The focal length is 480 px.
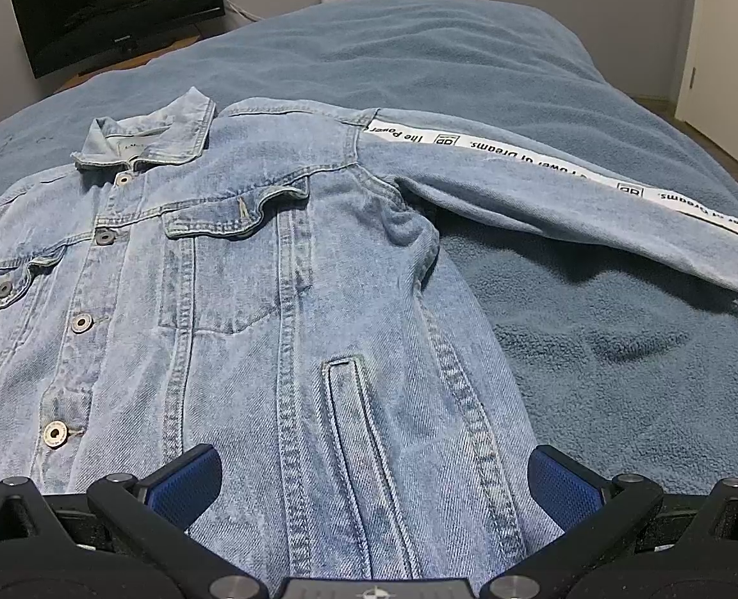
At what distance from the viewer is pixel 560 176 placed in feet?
0.852

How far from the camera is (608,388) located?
0.212m

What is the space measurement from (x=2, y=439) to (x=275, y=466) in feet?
0.577

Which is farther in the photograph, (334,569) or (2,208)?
(2,208)

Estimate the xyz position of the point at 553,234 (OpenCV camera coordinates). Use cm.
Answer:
(9.9, -3.6, 24.5)

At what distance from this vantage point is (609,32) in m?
1.900

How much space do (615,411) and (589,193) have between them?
121 millimetres

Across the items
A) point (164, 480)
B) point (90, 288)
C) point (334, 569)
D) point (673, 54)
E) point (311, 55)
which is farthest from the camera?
point (673, 54)

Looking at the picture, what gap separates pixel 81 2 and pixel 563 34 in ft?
5.752

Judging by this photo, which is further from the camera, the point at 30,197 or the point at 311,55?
the point at 311,55

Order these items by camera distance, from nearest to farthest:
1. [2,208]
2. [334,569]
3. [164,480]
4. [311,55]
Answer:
[164,480], [334,569], [2,208], [311,55]

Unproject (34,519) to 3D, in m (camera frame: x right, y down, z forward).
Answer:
(-0.057, 0.036, 0.060)

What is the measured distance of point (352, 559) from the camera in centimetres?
16.5

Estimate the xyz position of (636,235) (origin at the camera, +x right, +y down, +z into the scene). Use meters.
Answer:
(0.141, -0.036, 0.225)

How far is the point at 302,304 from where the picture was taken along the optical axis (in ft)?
0.881

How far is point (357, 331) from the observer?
0.809ft

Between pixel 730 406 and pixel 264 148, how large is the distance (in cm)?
37.8

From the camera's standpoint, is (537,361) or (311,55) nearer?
(537,361)

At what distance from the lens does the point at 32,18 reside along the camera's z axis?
1303mm

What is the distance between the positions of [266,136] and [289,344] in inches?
9.18

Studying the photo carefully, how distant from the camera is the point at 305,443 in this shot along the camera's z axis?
20.4 centimetres

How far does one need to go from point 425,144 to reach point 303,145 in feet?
0.352

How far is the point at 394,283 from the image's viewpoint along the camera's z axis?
266 millimetres
